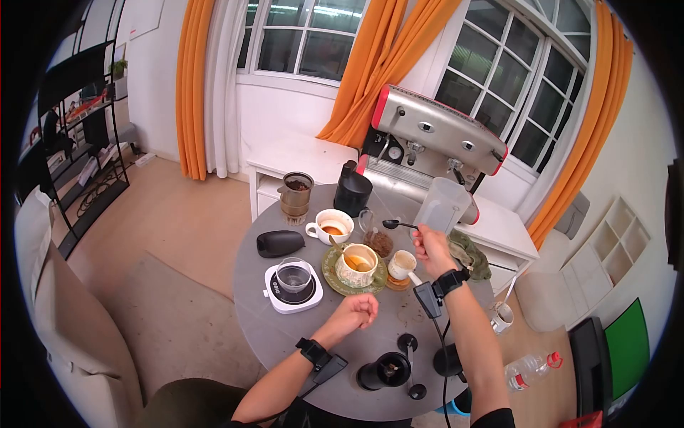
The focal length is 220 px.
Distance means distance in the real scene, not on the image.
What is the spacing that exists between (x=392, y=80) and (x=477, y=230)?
0.965 metres

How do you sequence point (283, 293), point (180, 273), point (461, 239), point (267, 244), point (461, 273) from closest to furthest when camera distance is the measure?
1. point (461, 273)
2. point (283, 293)
3. point (267, 244)
4. point (461, 239)
5. point (180, 273)

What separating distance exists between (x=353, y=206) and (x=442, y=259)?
39.1 cm

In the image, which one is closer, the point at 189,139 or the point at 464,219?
the point at 464,219

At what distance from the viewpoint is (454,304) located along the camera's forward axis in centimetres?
32.1

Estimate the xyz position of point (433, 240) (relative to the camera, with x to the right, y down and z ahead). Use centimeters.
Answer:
(16.0, 4.8, 39.6)

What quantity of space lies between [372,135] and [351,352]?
34.29 inches

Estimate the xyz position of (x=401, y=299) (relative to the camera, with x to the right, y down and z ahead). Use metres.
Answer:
(0.132, 0.215, 0.520)

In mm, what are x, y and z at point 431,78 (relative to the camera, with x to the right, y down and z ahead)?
(507, -841, 1094)

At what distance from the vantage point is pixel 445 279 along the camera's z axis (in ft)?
1.125

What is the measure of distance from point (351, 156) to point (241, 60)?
3.650ft

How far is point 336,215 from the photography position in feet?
2.057

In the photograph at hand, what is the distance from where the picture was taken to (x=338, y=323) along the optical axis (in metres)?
0.344

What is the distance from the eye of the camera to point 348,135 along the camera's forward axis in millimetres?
1319

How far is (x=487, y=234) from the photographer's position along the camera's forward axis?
3.573 feet

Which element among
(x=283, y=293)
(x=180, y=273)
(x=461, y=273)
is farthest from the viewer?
(x=180, y=273)

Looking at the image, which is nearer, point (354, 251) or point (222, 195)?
point (354, 251)

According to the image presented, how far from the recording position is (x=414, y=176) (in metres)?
1.019

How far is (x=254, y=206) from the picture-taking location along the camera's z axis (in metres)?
1.181

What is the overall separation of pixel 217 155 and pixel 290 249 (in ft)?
4.746

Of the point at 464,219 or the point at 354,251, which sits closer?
the point at 354,251

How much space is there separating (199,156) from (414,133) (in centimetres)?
151.8

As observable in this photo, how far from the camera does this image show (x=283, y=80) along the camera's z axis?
126.2 cm
